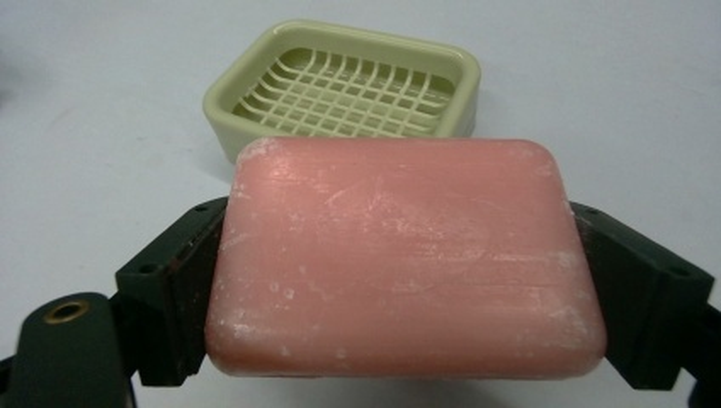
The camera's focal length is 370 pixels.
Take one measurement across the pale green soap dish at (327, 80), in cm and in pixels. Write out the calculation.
Actual size ≈ 13.0 cm
Edge pixels: (205, 97), (478, 67)
Apparent size = √((478 - 205)² + (97 - 67)²) = 275 px
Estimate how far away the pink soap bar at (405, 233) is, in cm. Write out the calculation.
Actual size ≈ 4.7 cm
Edge pixels: (405, 140), (405, 376)
Apparent size = 376 - 140 = 236 px
Depth = focal length × actual size / apparent size = 370 × 4.7 / 236 = 7.4 cm
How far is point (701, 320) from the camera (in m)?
0.063
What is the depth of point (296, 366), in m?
0.063
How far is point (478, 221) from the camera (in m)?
0.072
